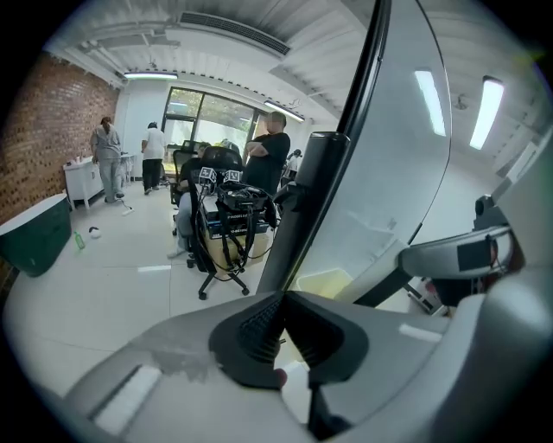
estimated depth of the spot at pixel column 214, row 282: 107.5 cm
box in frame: Y
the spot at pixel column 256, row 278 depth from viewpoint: 126.9 cm
